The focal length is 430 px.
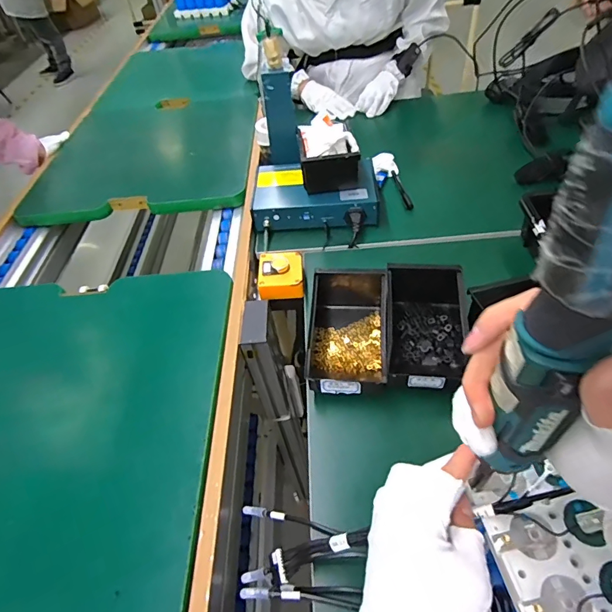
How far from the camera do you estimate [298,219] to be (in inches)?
30.53

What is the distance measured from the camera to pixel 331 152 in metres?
0.748

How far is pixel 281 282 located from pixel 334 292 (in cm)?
8.7

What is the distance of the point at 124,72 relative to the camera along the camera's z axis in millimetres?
1364

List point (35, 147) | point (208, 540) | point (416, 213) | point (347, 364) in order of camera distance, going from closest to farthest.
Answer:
point (208, 540) → point (347, 364) → point (416, 213) → point (35, 147)

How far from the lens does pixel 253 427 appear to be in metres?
0.883

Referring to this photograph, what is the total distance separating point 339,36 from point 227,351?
914 millimetres

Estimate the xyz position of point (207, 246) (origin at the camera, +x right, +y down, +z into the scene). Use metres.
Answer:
(-0.179, -0.108, 0.778)

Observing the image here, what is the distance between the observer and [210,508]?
453mm

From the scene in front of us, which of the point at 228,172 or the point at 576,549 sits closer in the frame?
the point at 576,549

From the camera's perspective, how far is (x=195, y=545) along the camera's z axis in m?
0.429

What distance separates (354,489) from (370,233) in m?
0.458

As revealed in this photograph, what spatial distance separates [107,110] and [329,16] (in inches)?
26.75

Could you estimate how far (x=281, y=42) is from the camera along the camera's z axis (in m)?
1.176

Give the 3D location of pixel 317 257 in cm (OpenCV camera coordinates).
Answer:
(2.1, -8.6, 75.3)

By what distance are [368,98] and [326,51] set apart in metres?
0.179

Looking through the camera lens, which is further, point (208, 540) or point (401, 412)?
point (401, 412)

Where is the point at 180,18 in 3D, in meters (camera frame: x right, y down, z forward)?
(-0.502, -1.150, 1.704)

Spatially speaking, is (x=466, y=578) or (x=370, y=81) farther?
(x=370, y=81)

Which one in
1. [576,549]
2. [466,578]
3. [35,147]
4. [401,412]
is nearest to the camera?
[466,578]

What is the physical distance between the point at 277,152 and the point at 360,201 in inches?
9.94

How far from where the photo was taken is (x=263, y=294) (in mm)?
681

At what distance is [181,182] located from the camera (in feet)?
5.881
